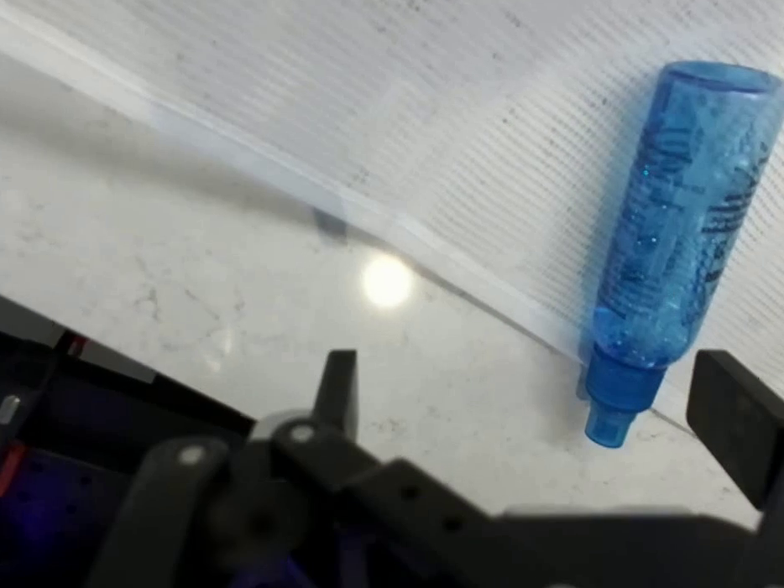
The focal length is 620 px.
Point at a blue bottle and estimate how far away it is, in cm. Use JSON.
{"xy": [720, 103], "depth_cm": 14.5}
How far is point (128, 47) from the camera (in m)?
0.153
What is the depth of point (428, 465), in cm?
23.6
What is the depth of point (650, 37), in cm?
16.4
